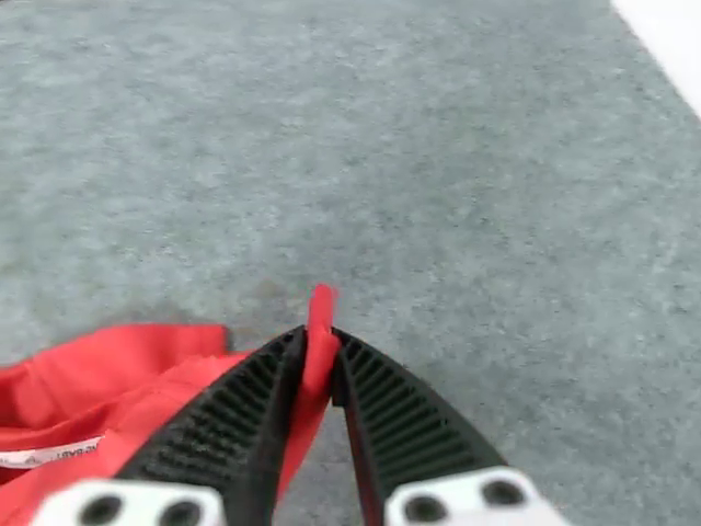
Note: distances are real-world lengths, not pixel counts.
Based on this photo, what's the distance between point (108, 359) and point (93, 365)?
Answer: 0.7 cm
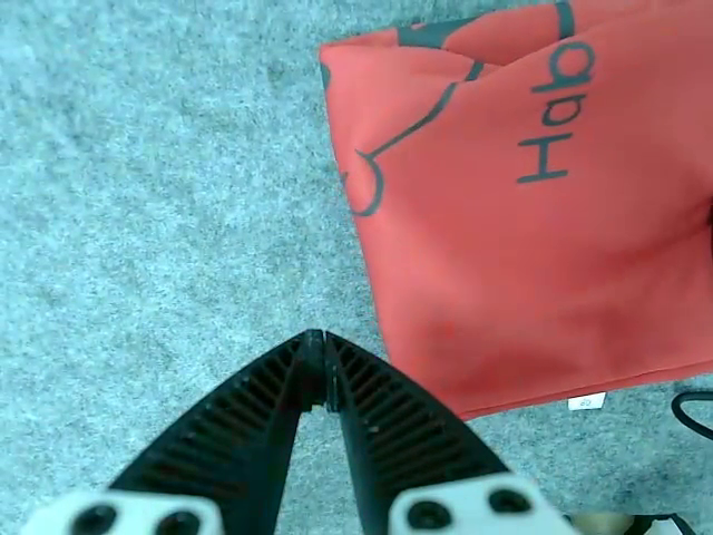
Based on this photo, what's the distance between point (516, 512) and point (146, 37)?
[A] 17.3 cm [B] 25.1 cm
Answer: [A]
